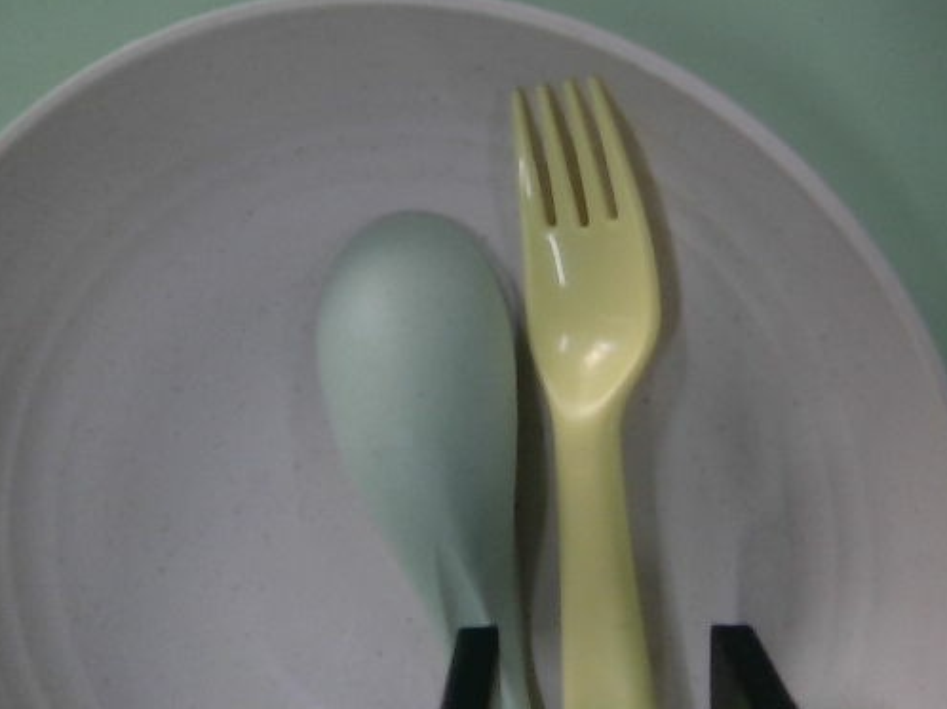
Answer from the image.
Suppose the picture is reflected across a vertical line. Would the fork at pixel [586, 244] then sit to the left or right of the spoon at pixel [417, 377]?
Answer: Left.
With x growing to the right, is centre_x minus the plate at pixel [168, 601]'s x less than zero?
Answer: No.
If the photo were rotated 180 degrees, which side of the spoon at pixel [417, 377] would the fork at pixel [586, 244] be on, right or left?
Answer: Left.
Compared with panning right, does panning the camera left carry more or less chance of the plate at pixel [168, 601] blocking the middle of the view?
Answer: More.
